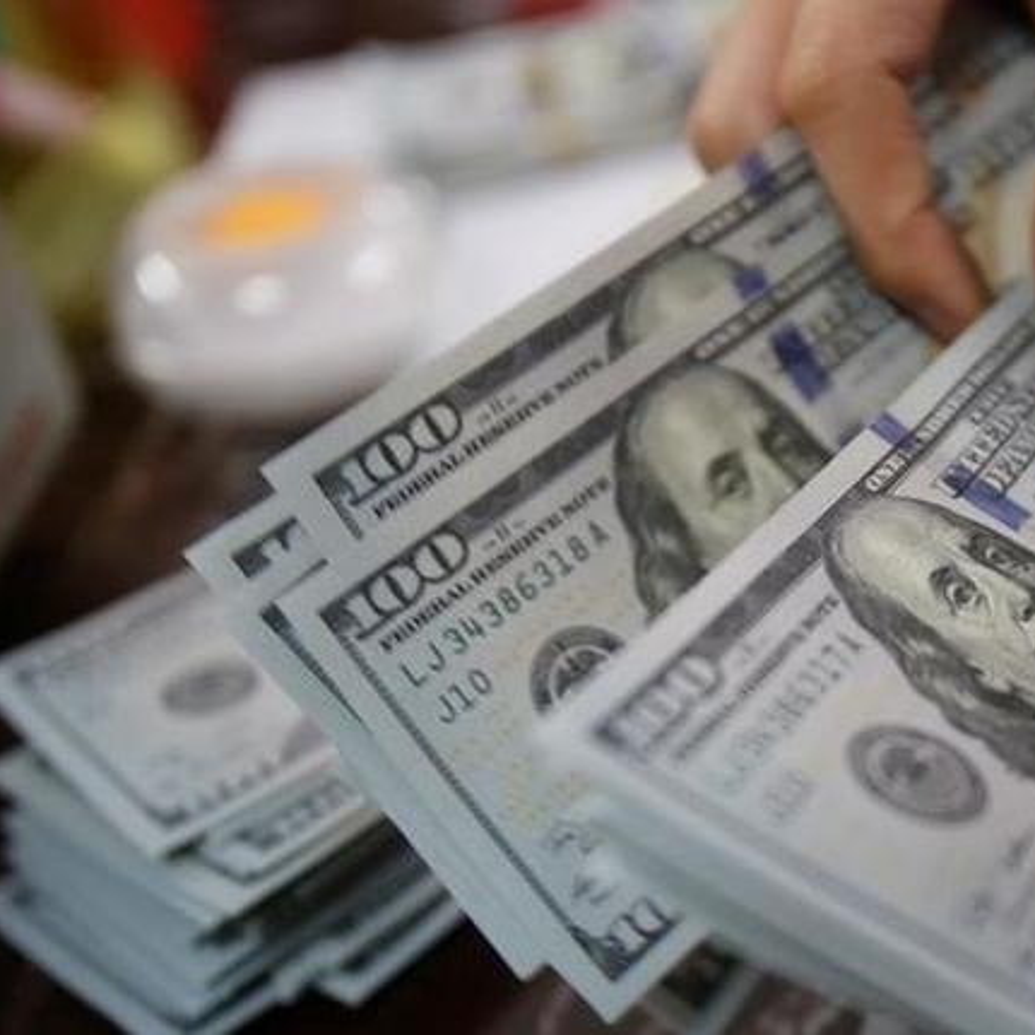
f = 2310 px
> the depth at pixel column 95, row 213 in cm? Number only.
55.9
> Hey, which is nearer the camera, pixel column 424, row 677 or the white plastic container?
pixel column 424, row 677
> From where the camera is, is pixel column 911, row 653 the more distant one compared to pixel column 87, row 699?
no
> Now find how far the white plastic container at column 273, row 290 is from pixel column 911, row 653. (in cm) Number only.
22.2
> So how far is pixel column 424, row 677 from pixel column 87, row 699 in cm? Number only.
9.6
